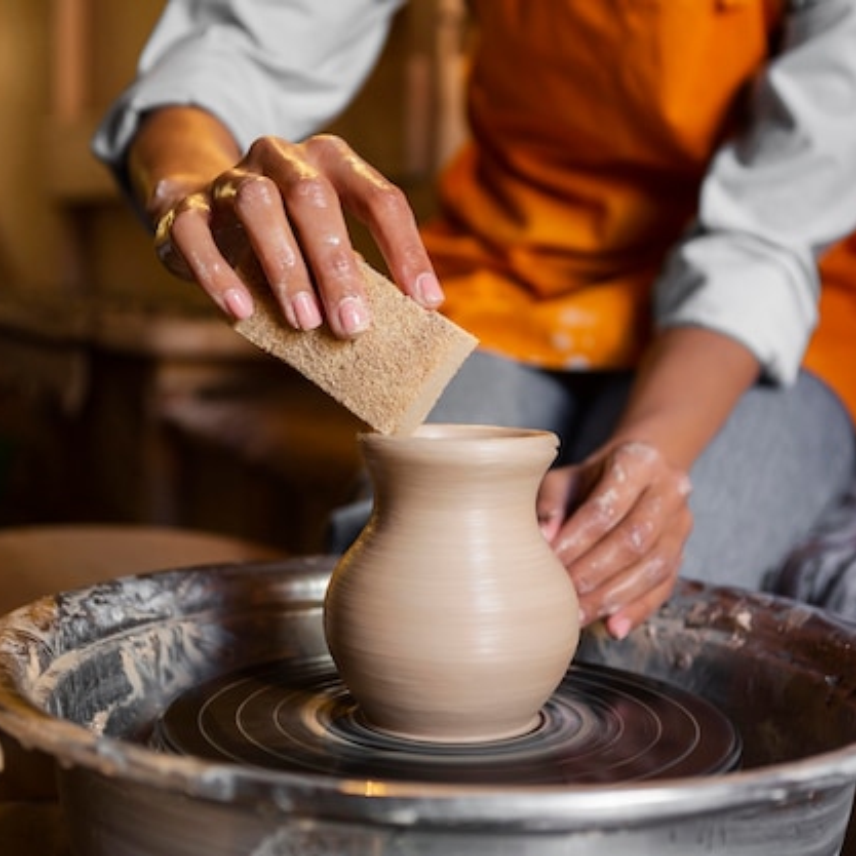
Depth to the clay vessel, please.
100.9 cm
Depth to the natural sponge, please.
101.5 cm
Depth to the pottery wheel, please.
102.0 cm
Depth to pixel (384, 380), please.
101.7 cm
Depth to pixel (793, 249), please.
137.6 cm
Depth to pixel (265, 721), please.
104.5 cm
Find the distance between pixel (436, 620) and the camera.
100.5 cm
